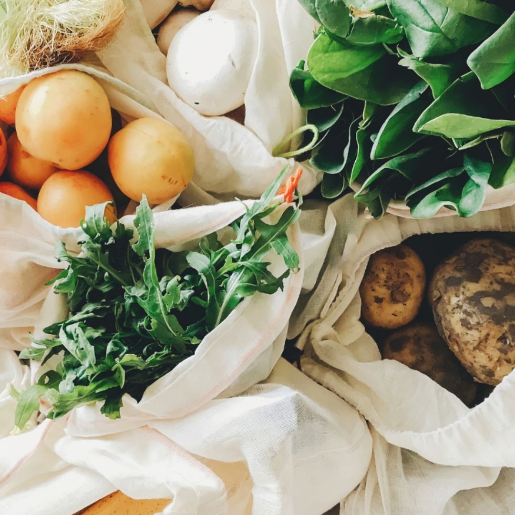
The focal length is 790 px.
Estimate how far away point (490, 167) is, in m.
0.46
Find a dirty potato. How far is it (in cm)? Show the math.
Pixel: (430, 359)
Opposite edges: (394, 332), (475, 393)
Size in pixels = sqrt((475 - 394)**2 + (393 - 332)**2) = 101 px
Real size ~ 7.3 cm
Distance from the camera = focal length * real size / size in pixels = 790 * 7.3 / 101 = 57.1 cm
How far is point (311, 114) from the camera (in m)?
0.53
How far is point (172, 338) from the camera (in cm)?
45.6
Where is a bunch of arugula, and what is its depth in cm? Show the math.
Pixel: (147, 303)
Opposite edges: (15, 413), (295, 205)
Size in pixels = sqrt((295 - 15)**2 + (413 - 205)**2) = 349 px
Real size ~ 20.5 cm
Distance from the camera = focal length * real size / size in pixels = 790 * 20.5 / 349 = 46.4 cm
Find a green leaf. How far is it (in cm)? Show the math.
Pixel: (359, 71)
Opposite edges: (308, 53), (410, 88)
Size in pixels = sqrt((410 - 308)**2 + (88 - 53)**2) = 108 px
Real size ~ 6.4 cm
Distance from the camera = focal length * real size / size in pixels = 790 * 6.4 / 108 = 46.8 cm
